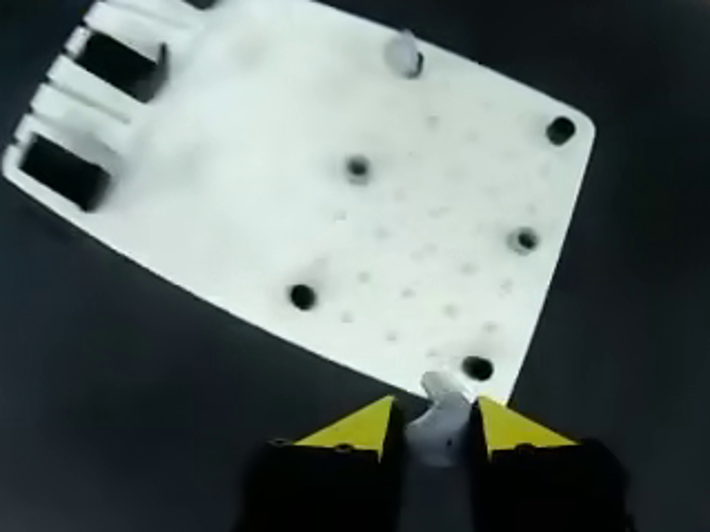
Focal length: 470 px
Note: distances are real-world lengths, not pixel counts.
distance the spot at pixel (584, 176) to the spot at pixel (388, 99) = 107 mm
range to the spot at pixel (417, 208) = 209 mm
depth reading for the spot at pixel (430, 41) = 227 mm
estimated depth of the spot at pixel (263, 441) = 205 mm
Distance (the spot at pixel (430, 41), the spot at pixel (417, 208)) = 95 mm
